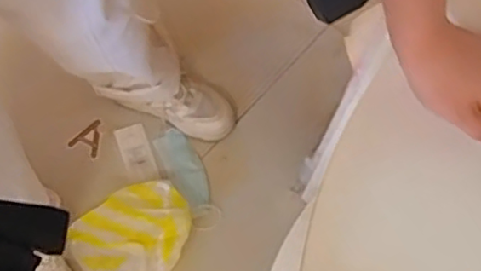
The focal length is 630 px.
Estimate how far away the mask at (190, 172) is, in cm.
113.9
